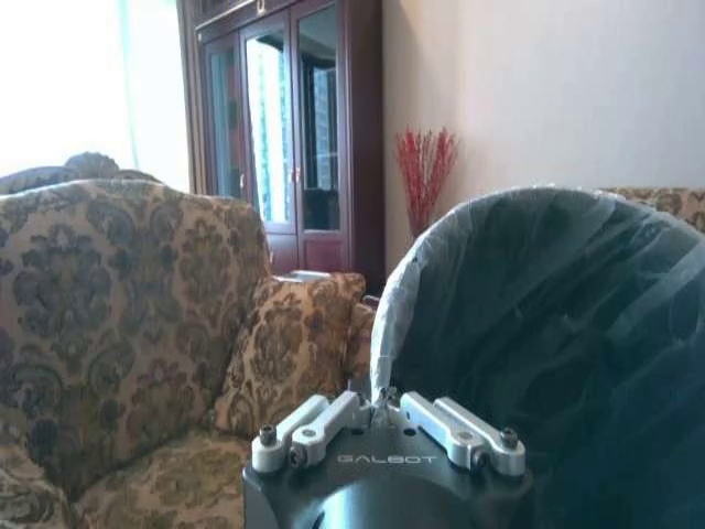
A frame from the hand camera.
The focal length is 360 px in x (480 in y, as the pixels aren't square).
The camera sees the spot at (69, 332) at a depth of 0.8 metres.
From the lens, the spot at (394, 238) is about 2.6 metres away.
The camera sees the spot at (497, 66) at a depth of 2.1 metres.
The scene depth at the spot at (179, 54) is 3.1 metres.
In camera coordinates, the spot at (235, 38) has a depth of 2.8 metres.
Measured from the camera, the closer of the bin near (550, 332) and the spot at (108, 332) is the bin near (550, 332).
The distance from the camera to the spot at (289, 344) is 1.0 metres.
